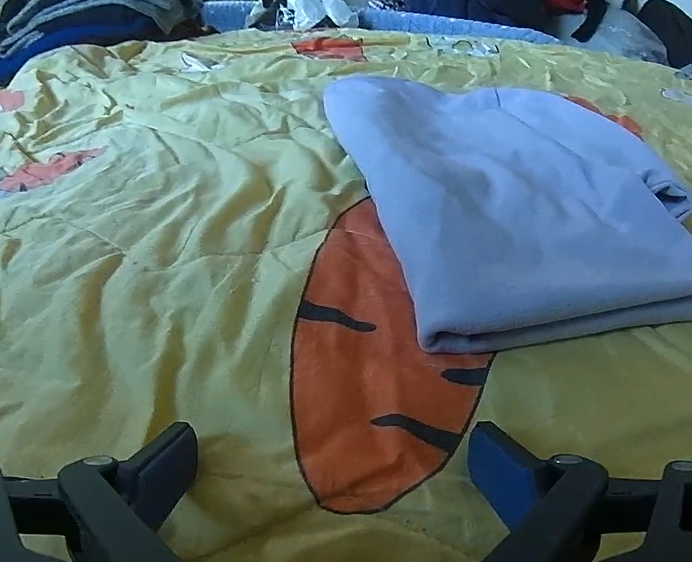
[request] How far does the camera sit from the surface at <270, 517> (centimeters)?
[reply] Estimated at 13.6 cm.
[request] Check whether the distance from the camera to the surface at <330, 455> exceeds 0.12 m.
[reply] Yes
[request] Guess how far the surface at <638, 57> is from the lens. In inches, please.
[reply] 56.7 in, roughly.
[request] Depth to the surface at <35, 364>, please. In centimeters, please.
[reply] It's roughly 17.6 cm from the lens.
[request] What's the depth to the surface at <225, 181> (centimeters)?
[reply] 29.8 cm from the camera.
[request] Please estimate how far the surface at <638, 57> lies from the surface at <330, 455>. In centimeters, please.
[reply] Somewhere around 177.5 cm.
